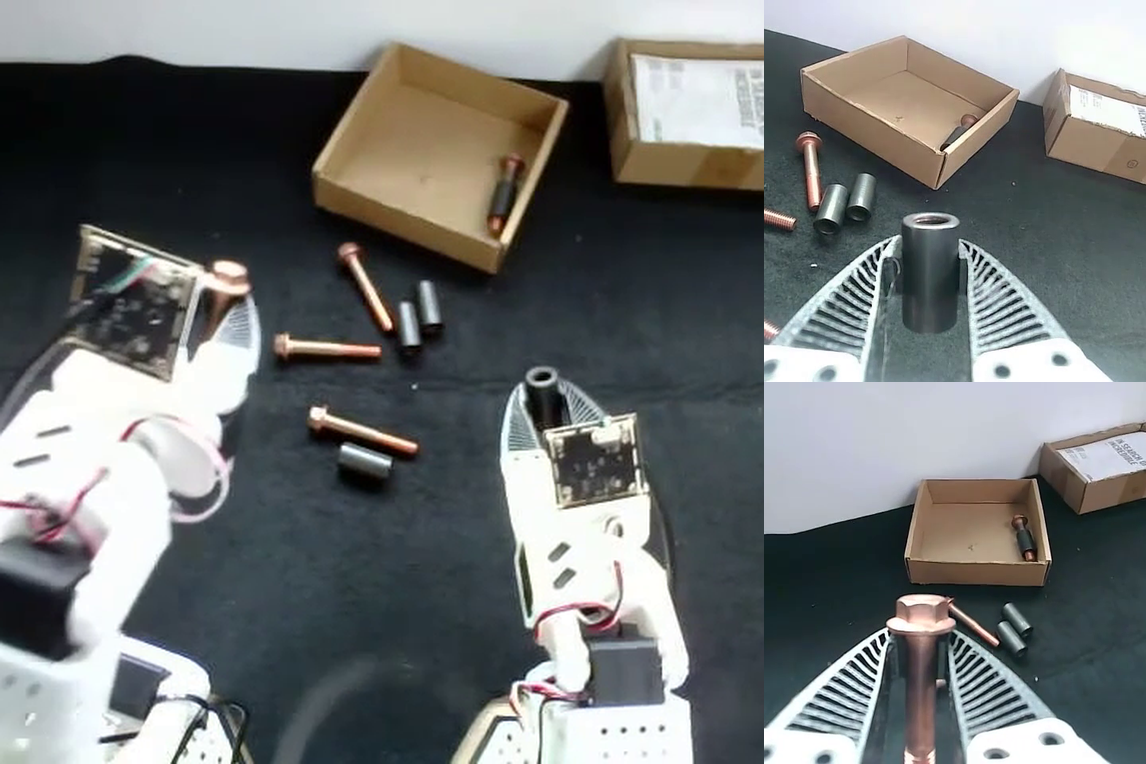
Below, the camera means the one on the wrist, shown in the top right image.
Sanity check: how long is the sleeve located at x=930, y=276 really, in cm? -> Looks like 4.0 cm.
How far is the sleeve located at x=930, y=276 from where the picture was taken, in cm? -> Approximately 11.7 cm.
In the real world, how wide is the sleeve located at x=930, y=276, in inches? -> About 0.8 in across.
